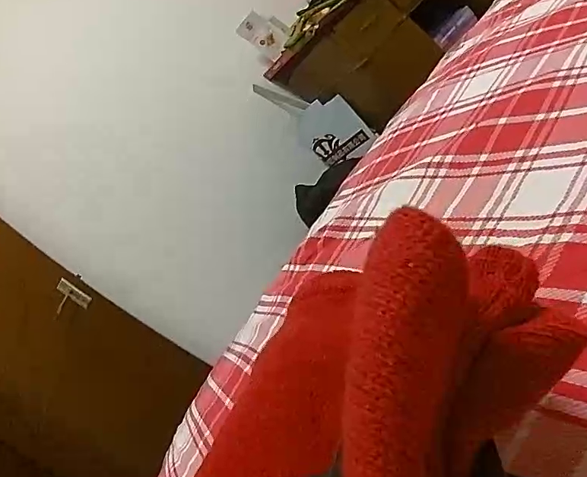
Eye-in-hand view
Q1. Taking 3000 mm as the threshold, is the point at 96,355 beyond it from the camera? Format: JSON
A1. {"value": false}

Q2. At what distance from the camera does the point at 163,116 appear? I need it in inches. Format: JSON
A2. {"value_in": 76.5}

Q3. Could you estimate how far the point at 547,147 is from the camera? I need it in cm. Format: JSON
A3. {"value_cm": 29.0}

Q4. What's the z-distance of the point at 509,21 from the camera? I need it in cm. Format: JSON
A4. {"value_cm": 51.7}

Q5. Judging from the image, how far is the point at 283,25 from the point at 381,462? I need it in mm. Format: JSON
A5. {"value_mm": 2073}

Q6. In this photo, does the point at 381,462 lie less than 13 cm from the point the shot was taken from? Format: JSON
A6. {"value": true}

